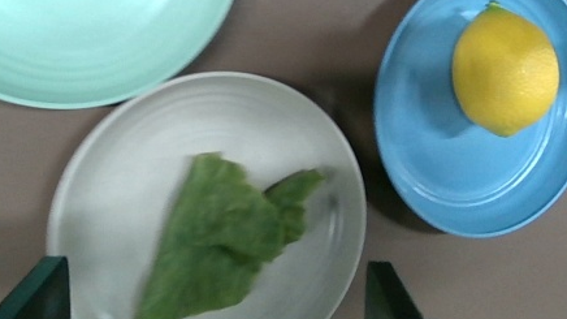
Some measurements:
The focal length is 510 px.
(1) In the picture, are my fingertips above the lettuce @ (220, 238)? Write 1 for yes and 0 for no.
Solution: 0.
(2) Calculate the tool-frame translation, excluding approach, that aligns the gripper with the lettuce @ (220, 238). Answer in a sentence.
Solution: The sideways and vertical offset from the gripper's axis to the lettuce @ (220, 238) is 0.008 m left and 0.040 m down.
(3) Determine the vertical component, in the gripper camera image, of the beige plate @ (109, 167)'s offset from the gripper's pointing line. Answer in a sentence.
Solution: To line the gripper up with the beige plate @ (109, 167) in its own frame, it must move 0.007 m up.
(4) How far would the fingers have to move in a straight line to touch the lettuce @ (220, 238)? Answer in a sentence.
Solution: The separation between the fingertips and the lettuce @ (220, 238) measures 0.150 m.
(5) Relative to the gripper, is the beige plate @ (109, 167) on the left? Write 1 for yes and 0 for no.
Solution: 1
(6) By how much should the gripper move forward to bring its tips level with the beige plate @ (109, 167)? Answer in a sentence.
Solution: Along the gripper's pointing direction, the beige plate @ (109, 167) lies ahead of the fingertips by 0.137 m.
